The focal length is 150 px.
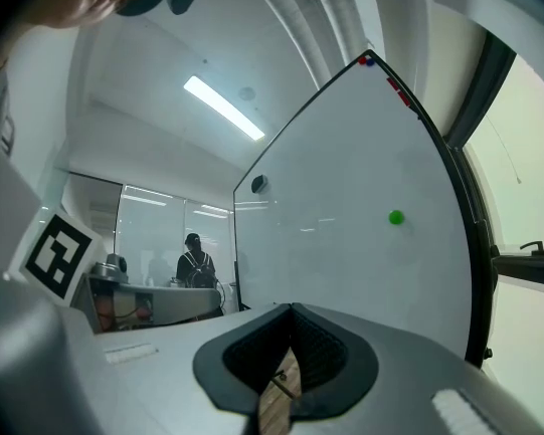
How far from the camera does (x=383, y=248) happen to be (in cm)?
28.8

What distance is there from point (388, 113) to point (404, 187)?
20.0cm

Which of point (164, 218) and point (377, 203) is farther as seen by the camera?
point (164, 218)

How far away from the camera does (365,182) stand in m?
0.337

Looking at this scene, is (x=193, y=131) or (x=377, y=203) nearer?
(x=377, y=203)

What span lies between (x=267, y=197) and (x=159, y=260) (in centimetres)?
236.3

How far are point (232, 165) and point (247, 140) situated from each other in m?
0.799

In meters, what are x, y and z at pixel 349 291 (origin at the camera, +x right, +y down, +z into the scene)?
(0.207, 0.202, 0.351)

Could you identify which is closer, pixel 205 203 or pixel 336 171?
pixel 336 171

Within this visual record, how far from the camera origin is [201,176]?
2.698 metres

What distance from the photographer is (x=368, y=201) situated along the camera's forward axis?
1.077 feet

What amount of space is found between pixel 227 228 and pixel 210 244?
0.476 metres

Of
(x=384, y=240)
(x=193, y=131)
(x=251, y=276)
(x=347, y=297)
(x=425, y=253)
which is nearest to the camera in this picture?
(x=425, y=253)

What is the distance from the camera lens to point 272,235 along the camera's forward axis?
70.5 centimetres

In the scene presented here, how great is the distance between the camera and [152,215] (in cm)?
214.6

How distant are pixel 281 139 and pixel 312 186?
340 millimetres

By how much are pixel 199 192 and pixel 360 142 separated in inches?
111.22

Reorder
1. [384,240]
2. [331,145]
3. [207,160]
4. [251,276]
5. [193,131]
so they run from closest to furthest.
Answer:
[384,240]
[331,145]
[251,276]
[193,131]
[207,160]

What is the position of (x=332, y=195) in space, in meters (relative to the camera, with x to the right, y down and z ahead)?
(0.177, -0.067, 0.425)

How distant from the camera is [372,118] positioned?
31.3cm

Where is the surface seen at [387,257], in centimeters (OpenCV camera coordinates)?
(25.9, 8.9, 27.7)

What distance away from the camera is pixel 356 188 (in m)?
0.358

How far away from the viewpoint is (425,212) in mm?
215
